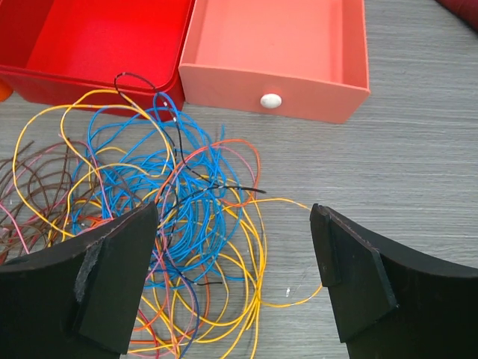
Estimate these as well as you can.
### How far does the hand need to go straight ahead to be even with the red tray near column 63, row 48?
9.9 inches

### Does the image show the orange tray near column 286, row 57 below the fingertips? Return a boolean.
false

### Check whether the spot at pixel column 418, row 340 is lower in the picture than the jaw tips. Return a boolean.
true

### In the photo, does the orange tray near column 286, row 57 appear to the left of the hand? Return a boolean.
false

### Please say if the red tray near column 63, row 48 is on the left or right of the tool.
left

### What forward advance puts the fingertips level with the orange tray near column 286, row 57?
10.3 inches

